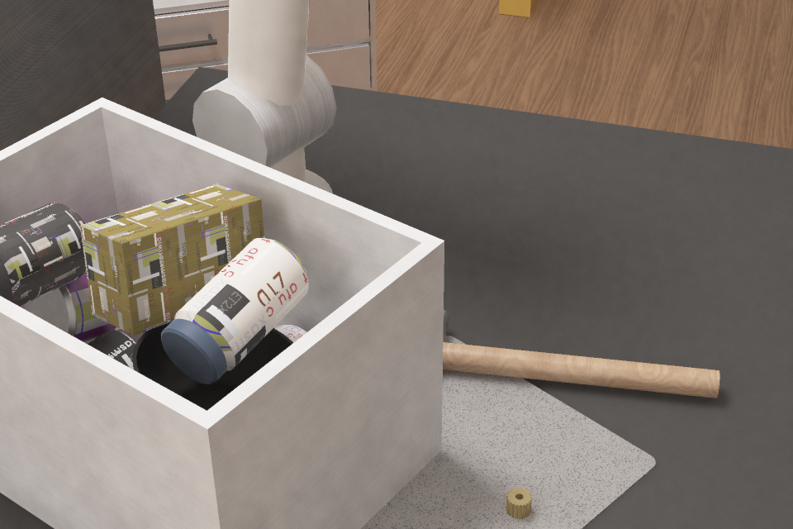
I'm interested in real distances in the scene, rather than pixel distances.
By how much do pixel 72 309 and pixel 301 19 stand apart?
1.150 ft

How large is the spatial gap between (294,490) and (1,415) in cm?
24.7

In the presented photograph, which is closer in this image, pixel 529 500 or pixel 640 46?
pixel 529 500

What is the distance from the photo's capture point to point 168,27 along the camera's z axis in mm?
2606

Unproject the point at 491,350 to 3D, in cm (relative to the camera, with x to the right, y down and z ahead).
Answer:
(8.6, 7.9, 121.0)

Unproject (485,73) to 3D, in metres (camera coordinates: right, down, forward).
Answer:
(0.243, -0.522, 3.640)

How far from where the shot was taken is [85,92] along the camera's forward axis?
1.569 meters

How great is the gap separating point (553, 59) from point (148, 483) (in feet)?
9.619

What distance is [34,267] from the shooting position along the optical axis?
1.071 metres

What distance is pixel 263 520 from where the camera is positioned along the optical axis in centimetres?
94.4

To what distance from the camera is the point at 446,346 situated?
1216 mm

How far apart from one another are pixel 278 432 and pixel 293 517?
3.61 inches

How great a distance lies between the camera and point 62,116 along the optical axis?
5.004 ft

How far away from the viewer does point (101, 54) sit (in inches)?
62.62

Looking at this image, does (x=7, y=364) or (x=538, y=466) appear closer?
(x=7, y=364)

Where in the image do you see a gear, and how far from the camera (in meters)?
(519, 503), 1.070 meters

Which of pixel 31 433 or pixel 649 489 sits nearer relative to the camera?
pixel 31 433

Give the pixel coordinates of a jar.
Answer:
(235,310)

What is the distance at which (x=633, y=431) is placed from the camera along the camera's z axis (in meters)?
1.163
